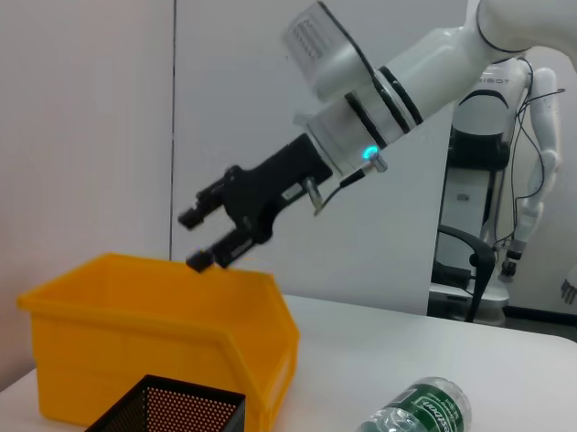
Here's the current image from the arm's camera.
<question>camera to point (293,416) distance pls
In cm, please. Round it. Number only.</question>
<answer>52</answer>
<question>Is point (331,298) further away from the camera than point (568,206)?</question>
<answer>No.</answer>
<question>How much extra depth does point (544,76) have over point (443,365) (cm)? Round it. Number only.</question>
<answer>149</answer>
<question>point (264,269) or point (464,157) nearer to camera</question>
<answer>point (264,269)</answer>
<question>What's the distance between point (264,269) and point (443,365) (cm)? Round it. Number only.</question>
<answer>31</answer>
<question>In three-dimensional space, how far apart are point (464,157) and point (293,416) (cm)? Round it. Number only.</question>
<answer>199</answer>
